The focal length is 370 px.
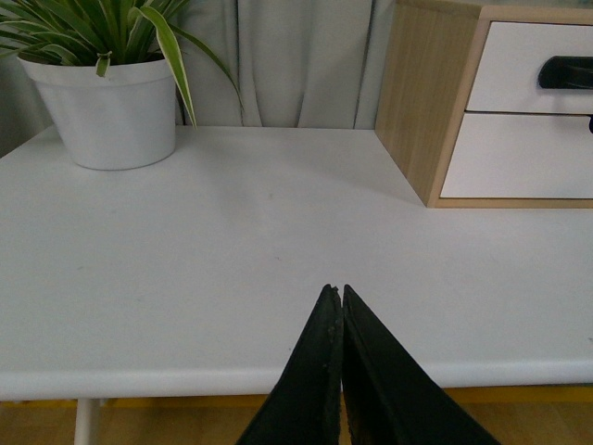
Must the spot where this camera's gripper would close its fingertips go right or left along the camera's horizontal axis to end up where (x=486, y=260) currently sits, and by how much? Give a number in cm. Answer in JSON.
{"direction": "right", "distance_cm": 17.7}

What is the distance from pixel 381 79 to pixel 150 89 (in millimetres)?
366

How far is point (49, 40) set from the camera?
1.299 ft

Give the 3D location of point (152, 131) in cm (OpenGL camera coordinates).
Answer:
(-19.2, 12.9, -49.2)

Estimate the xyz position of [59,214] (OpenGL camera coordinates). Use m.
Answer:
(-0.261, 0.014, -0.404)

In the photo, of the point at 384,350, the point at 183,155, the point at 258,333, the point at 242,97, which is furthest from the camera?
the point at 242,97

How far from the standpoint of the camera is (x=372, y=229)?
0.401m

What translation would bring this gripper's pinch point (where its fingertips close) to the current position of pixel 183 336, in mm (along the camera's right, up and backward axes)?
(-92, -61, -167)

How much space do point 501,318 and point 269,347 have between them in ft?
0.618

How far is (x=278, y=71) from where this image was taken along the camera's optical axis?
23.58 inches

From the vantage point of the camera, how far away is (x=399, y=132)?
53.6 cm

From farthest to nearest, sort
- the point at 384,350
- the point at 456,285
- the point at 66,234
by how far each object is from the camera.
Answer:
the point at 66,234, the point at 456,285, the point at 384,350

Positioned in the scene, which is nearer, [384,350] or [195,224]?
[384,350]

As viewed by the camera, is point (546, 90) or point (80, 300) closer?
point (80, 300)

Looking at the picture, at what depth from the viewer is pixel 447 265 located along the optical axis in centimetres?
35.3

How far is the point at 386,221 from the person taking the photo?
0.417 m

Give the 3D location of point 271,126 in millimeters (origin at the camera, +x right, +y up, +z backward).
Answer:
(-45, 182, -665)

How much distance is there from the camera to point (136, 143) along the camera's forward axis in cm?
48.5

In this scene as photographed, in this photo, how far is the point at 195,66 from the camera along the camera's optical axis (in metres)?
0.588

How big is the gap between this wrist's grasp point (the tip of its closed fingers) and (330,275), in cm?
23.5

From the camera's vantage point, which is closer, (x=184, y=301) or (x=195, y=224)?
(x=184, y=301)

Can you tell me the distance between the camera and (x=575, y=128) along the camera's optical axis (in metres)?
0.387

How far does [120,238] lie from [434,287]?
30.4 cm

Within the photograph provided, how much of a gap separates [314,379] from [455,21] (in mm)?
408

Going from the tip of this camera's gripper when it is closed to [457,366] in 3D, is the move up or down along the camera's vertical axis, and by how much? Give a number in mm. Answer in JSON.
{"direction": "down", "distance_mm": 79}

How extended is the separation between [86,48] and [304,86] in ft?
1.068

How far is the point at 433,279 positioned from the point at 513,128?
0.620 ft
